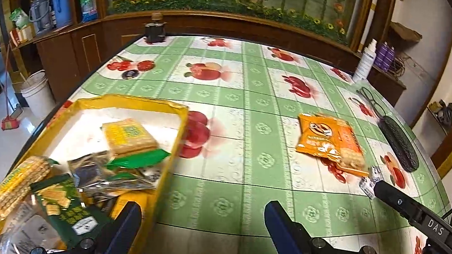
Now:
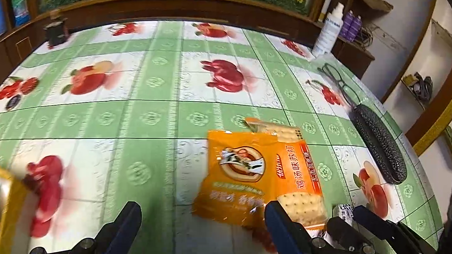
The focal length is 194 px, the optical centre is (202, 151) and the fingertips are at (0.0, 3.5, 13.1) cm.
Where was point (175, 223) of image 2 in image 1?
[288, 155]
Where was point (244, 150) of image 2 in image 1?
[320, 124]
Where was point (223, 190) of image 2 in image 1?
[313, 139]
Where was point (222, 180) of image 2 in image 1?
[312, 135]
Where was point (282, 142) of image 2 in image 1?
[339, 125]
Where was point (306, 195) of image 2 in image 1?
[353, 151]
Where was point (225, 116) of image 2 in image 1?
[304, 109]
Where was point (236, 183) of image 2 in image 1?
[319, 137]
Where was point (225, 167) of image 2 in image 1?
[313, 129]
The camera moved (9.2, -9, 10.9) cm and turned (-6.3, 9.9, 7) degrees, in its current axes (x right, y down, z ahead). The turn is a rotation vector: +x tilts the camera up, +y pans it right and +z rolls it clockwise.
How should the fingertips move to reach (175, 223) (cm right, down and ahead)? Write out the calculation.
Same point in image 1: (288, 155)
Lens distortion: small
Corrected for the turn = (288, 155) rotated by (6.3, -9.9, -7) degrees = (249, 126)
Disparity in y = 126 - 223 = -97 px
Pixels from centre = 126 - 151 = -25 px
Depth = (focal length · move down - pixels from centre · move ahead) / disparity = (194 · (-9) - (-25) · 10.9) / (-97) = (-1746 - (-272.5)) / (-97) = -1473.5 / (-97) = 15.2 cm
Right of the camera ≈ -2.2 cm
Down from the camera ≈ 5.9 cm
From the fingertips = (right, down, depth) - fingertips = (-2.2, 5.9, 15.2) - (0.0, 3.5, 13.1) = (-2.2, 2.4, 2.1) cm
Between the fingers? no
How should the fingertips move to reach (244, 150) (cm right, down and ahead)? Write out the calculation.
Same point in image 1: (320, 124)
Lens distortion: too large to triangulate
Depth by eye ≈ 17.0 cm
Right of the camera = (x - centre x) · depth / focal length = (244 - 202) · 17.0 / 194 = 3.7 cm
Down from the camera = (y - centre y) · depth / focal length = (150 - 151) · 17.0 / 194 = -0.1 cm
From the fingertips = (right, down, depth) - fingertips = (3.7, -0.1, 17.0) - (0.0, 3.5, 13.1) = (3.7, -3.6, 3.9) cm
Between the fingers? no
